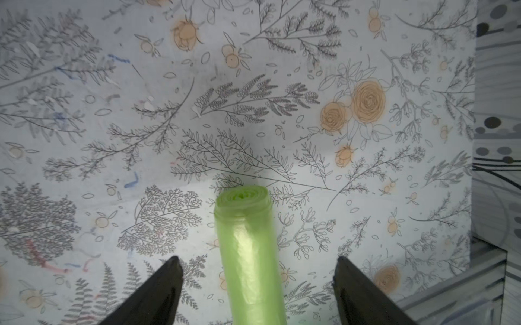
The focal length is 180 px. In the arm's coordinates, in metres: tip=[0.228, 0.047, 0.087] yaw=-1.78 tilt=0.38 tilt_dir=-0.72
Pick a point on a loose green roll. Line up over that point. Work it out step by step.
Loose green roll: at (248, 253)
Spot straight below the gripper: (250, 234)
Gap right in the image ≈ -0.001 m
Gap up in the image ≈ -0.014 m
Image right, in the arm's axes = (cos(yaw), sin(yaw)) = (cos(-1.78), sin(-1.78)) = (-0.208, -0.978)
Image up, in the arm's axes = (-sin(yaw), cos(yaw)) = (0.978, -0.208)
Move = gap right * image right + gap up * image up = -0.001 * (-0.208, -0.978) + (-0.014) * (0.978, -0.208) = (-0.013, 0.004) m
Goal = tip + move = (0.228, 0.047) + (-0.013, 0.004) = (0.215, 0.051) m
Distance to move = sqrt((-0.013)^2 + 0.004^2) = 0.014 m
Lined up before moving (within 0.02 m)? 0.014 < 0.02, so yes
